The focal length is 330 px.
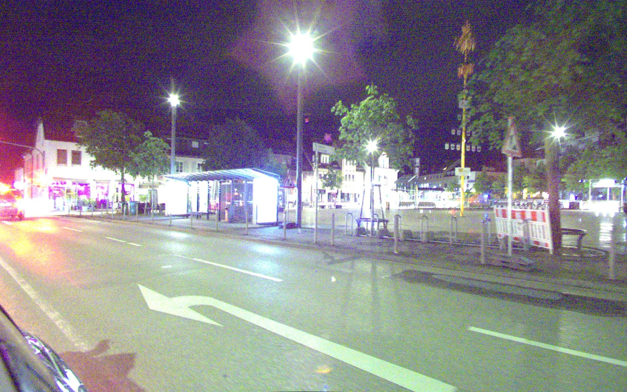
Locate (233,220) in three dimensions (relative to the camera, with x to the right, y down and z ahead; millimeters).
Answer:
(-3990, 1350, 17438)

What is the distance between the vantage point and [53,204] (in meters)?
33.9

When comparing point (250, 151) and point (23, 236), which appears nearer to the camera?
point (23, 236)

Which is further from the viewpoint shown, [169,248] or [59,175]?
[59,175]

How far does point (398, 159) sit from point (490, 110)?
4070 millimetres

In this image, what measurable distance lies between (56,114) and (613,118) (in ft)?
145

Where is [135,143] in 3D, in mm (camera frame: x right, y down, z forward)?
(-14001, -4025, 26362)

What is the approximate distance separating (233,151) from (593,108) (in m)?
28.1

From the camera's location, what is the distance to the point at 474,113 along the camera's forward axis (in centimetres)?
869

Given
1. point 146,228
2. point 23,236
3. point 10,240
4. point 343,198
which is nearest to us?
point 10,240

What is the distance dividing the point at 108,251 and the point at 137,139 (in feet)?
66.5

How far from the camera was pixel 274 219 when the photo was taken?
15.3 meters

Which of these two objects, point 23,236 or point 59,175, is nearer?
point 23,236

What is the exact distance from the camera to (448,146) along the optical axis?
22.8 meters

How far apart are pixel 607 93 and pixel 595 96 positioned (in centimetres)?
43

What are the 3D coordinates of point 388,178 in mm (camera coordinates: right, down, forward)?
(15875, -3243, 64700)

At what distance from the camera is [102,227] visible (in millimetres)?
16156

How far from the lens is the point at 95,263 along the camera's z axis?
23.3 ft

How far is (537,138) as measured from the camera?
9.21 m

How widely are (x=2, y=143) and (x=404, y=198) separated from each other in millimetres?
43902

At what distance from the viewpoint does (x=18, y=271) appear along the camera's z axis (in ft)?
20.6

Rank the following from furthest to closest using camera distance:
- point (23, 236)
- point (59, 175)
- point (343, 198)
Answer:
point (343, 198) > point (59, 175) > point (23, 236)

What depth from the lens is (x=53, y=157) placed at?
32669 mm
